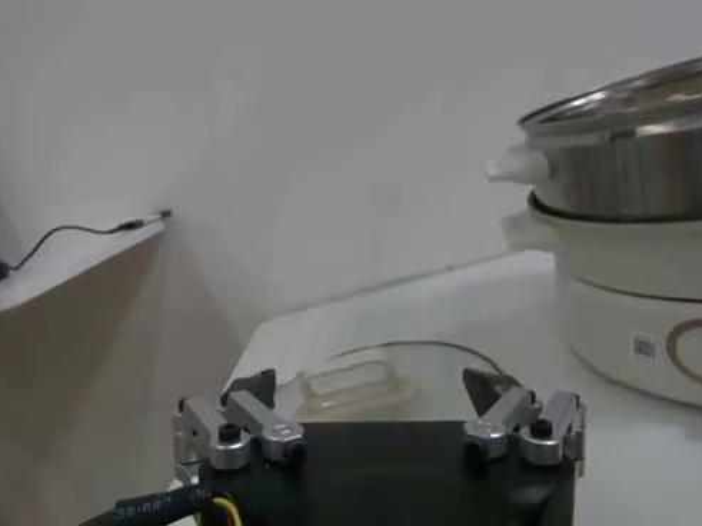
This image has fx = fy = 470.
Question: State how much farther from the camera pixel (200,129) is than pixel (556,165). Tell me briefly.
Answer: Approximately 35.9 centimetres.

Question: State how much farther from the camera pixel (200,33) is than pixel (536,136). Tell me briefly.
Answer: Approximately 30.7 centimetres.

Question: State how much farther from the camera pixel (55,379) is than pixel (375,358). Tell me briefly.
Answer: Approximately 41.5 centimetres.

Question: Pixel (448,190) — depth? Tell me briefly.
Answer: Around 71.3 centimetres.

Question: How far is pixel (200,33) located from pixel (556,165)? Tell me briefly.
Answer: About 55.0 centimetres, straight-line.

